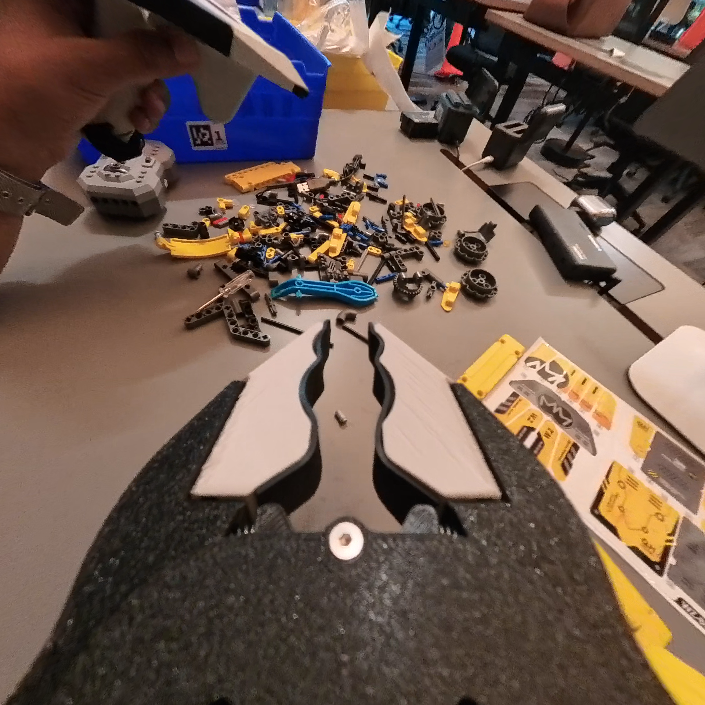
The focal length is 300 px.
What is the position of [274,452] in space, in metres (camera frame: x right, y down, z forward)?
(-0.019, 0.024, 0.072)

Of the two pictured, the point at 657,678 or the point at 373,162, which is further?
the point at 373,162

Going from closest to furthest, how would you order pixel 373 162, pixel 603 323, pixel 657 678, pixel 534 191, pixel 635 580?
1. pixel 657 678
2. pixel 635 580
3. pixel 603 323
4. pixel 373 162
5. pixel 534 191

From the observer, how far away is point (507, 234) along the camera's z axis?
1.283 feet

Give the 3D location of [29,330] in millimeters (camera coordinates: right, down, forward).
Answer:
(-236, -16, 216)

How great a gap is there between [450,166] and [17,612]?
62.6cm

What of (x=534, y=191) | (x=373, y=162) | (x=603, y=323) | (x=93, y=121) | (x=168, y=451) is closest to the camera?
(x=168, y=451)

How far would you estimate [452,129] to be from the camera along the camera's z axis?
0.506 metres

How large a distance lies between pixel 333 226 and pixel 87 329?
0.798 ft

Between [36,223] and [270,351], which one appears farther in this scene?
[36,223]

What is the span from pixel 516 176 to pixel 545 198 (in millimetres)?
68

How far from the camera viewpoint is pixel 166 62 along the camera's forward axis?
0.593ft

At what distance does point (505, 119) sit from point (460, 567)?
2.701m

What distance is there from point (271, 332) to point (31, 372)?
16.0cm

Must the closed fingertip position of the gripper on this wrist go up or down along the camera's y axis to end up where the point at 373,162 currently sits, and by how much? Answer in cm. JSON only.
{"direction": "up", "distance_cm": 27.0}

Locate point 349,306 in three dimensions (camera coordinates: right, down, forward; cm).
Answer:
(-0.3, -4.3, 27.8)

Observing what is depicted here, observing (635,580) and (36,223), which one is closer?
(635,580)

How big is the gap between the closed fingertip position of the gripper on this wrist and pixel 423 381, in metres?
0.066

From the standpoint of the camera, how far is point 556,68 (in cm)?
137.9

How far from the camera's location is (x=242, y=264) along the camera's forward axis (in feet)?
0.906

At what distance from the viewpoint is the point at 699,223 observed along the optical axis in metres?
2.298

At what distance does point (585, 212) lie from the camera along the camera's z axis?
16.80 inches

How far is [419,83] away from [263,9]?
330.9cm

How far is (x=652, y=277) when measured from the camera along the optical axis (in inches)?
15.37

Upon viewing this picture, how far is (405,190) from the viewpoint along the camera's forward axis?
0.413 m

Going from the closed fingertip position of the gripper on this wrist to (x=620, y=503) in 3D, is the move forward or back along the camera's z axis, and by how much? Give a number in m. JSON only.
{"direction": "forward", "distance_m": 0.061}

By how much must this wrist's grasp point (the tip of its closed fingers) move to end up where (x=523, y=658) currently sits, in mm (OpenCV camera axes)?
(23, 56, -113)
